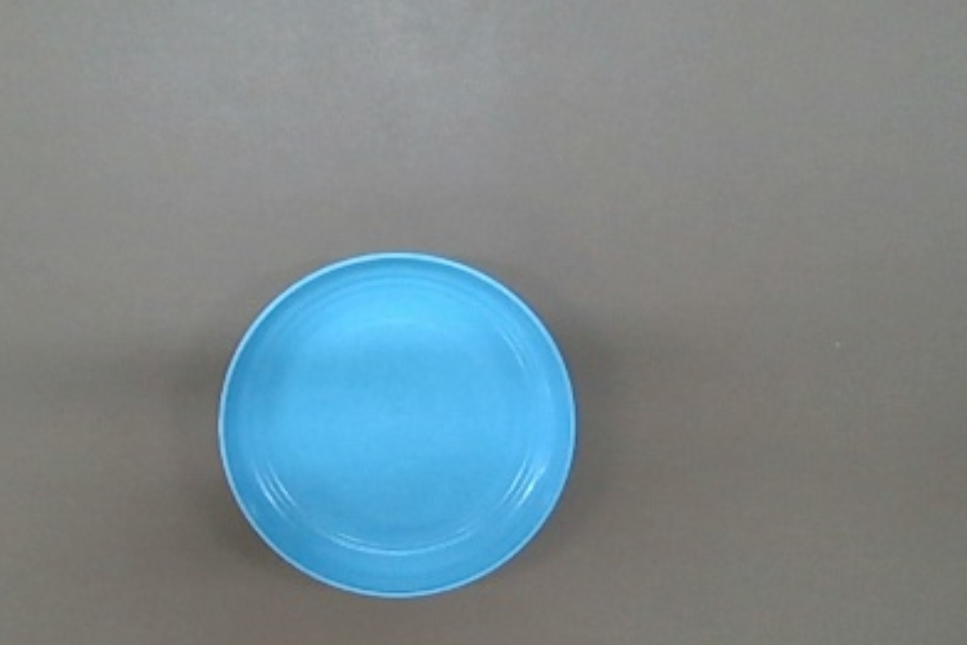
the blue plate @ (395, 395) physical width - 19.6 cm
